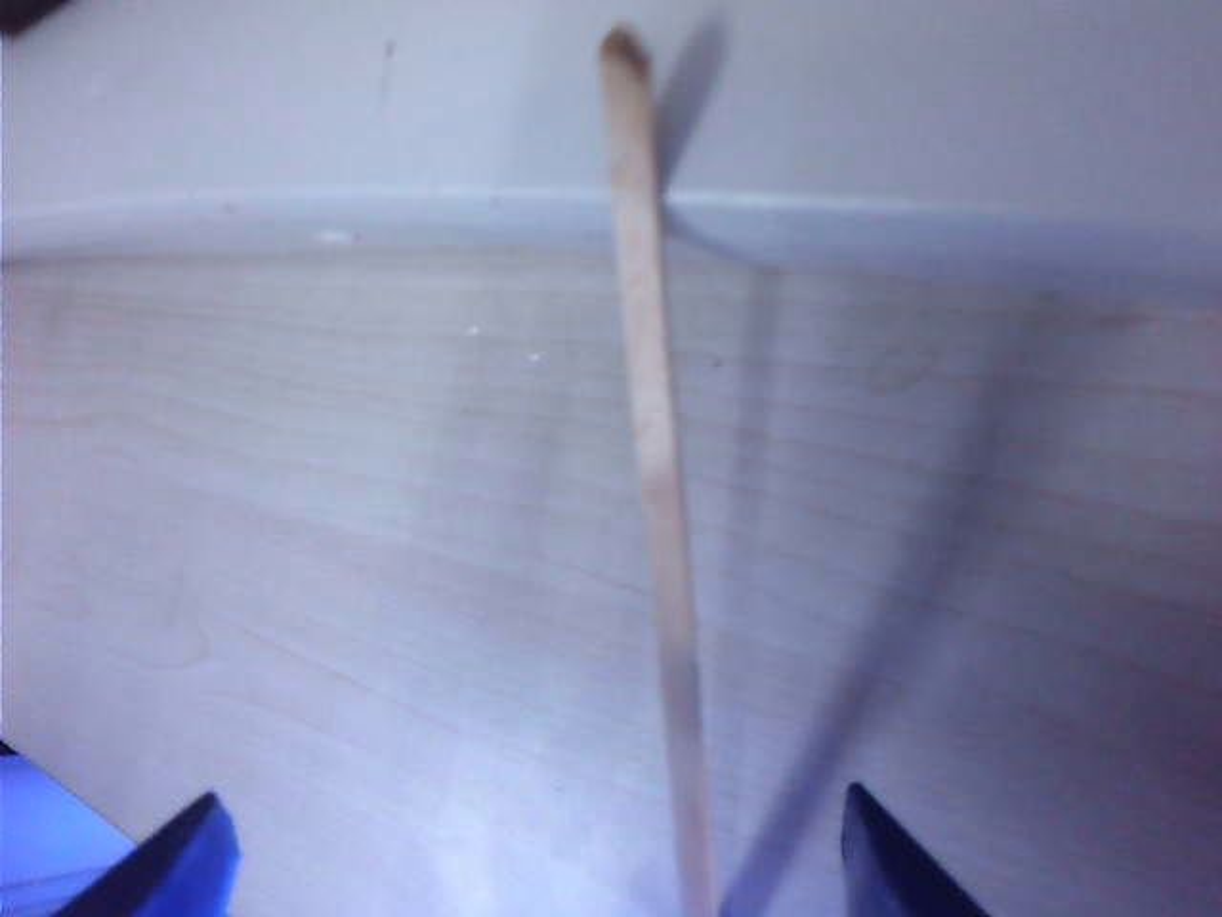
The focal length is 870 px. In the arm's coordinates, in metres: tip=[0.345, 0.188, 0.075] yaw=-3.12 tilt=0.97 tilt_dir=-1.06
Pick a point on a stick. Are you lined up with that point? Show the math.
Stick: at (625, 65)
Going straight down, the gripper lands at: (766, 767)
Gap right in the picture: about 0.013 m, after correcting for the viewing angle (in raw pixels, the point is left of the landing spot)
Gap up in the picture: about 0.085 m
Picture right, in the arm's axes = (cos(yaw), sin(yaw)) = (cos(-3.12), sin(-3.12)) = (-1.000, -0.022)
Picture up, in the arm's axes = (-sin(yaw), cos(yaw)) = (0.022, -1.000)
Move = gap right * picture right + gap up * picture up = 0.013 * (-1.000, -0.022) + 0.085 * (0.022, -1.000) = (-0.011, -0.085) m
Goal = tip + move = (0.345, 0.188) + (-0.011, -0.085) = (0.334, 0.103) m
Distance to move = sqrt((-0.011)^2 + (-0.085)^2) = 0.086 m
Lined up (within 0.02 m)? 0.086 >= 0.02, so no
